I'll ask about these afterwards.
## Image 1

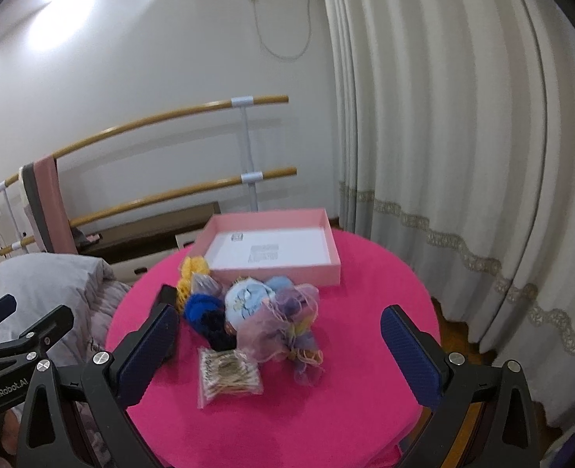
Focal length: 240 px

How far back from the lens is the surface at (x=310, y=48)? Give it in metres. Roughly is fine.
1.5 m
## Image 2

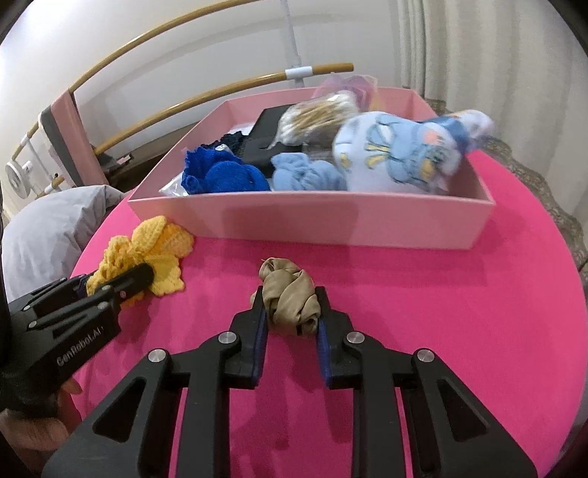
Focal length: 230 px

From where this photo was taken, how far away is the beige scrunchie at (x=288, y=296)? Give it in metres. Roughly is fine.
0.1 m
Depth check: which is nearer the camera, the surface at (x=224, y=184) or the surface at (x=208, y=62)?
The surface at (x=224, y=184)
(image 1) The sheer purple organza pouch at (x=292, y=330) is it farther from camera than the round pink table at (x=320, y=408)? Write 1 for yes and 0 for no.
1
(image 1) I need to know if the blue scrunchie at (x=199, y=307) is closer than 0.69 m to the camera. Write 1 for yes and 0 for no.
1
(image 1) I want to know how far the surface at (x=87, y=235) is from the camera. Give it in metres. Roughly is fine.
1.4 m
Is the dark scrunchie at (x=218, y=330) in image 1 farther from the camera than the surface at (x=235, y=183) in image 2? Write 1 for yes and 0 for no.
1
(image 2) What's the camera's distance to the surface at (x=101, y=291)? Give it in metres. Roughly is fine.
0.1 m
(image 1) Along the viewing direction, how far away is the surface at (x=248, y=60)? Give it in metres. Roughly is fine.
1.4 m
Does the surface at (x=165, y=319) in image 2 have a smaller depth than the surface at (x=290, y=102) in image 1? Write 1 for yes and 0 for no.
1
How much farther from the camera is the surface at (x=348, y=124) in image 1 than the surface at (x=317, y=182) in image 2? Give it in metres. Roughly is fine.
1.4 m
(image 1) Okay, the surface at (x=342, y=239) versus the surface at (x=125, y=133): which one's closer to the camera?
The surface at (x=342, y=239)
